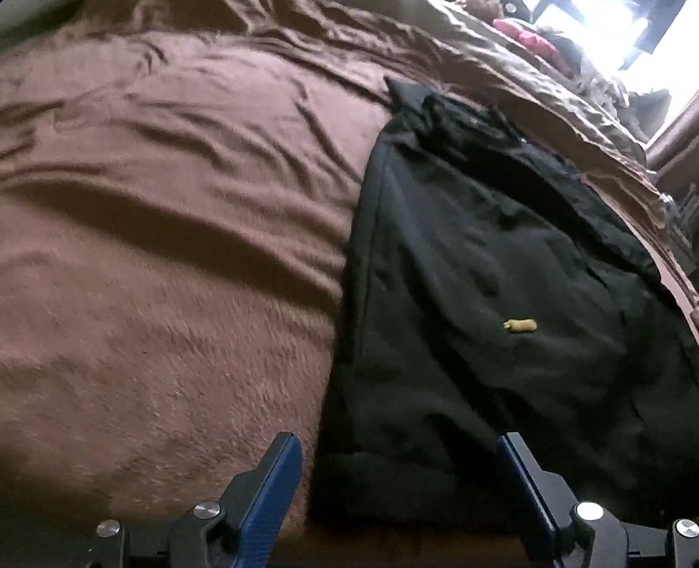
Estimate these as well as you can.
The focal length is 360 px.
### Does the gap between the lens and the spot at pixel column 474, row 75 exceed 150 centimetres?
no

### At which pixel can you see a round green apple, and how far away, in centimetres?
no round green apple visible

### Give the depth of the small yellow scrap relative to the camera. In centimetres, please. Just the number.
20.7

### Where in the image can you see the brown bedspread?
column 127, row 263

